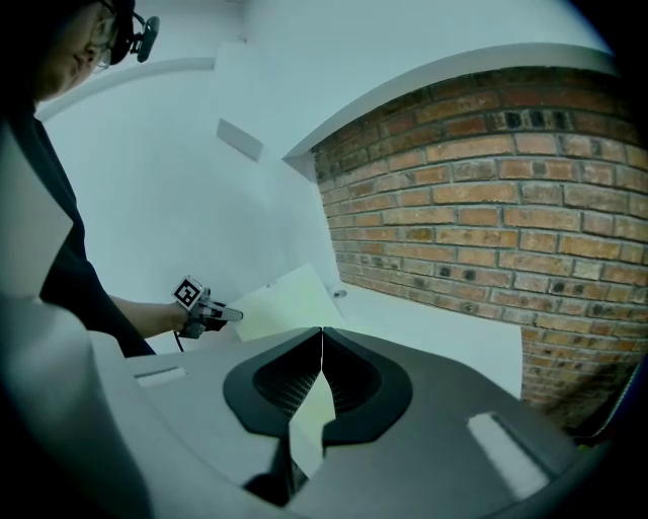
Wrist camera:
Question: Which is farther from the spot the photo was taken from, pixel (365, 260) or pixel (405, 198)?
Answer: The farther one is pixel (365, 260).

Question: Quick one: depth of pixel (439, 286)?
Answer: That's 43.5 centimeters.

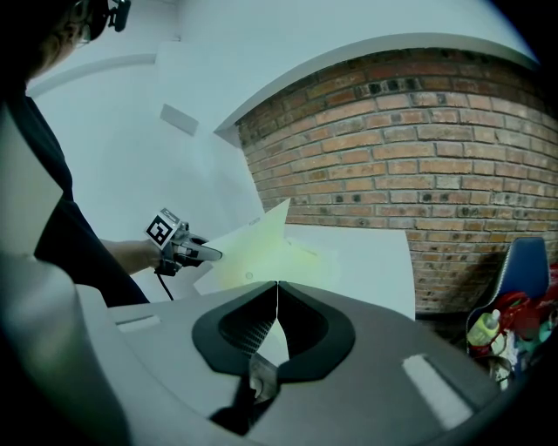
Question: Which is farther from the spot the photo was taken from, pixel (350, 266) or pixel (294, 170)?
Answer: The farther one is pixel (294, 170).

Question: Quick one: depth of pixel (218, 119)?
Answer: That's 53.6 centimeters.

